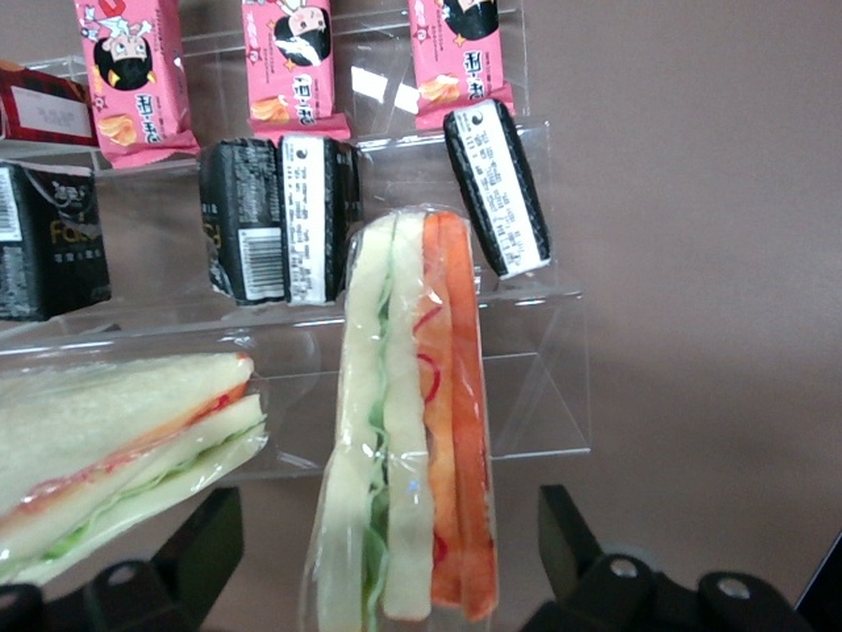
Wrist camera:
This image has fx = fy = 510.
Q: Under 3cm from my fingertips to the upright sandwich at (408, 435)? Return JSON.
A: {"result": true}
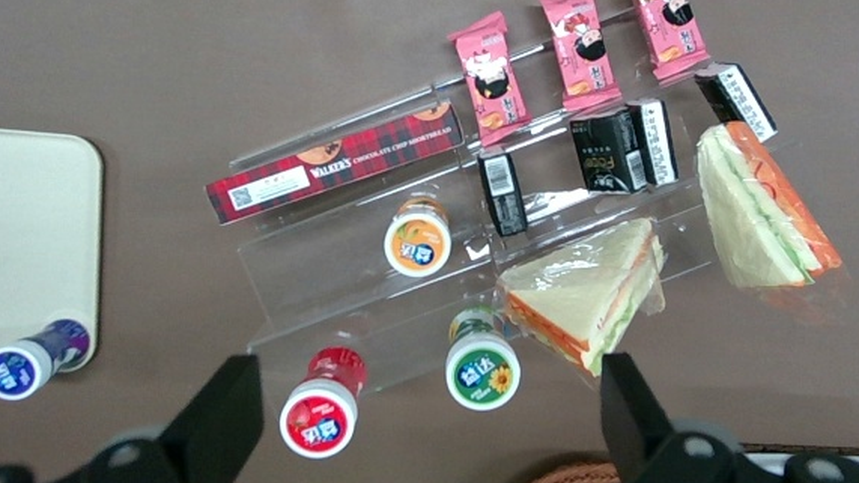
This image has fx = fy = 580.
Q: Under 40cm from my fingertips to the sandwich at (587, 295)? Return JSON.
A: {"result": true}
